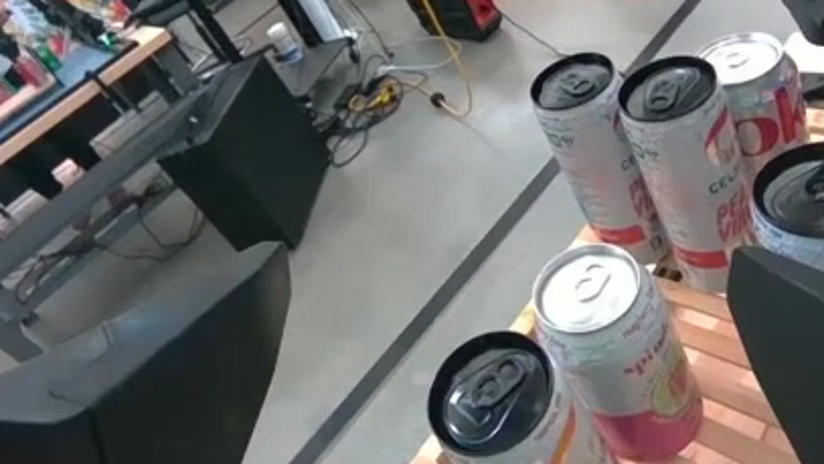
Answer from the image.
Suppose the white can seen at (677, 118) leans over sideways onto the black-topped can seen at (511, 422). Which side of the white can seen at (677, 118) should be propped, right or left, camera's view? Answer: left
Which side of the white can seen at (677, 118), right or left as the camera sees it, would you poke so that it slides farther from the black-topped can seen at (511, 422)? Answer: left
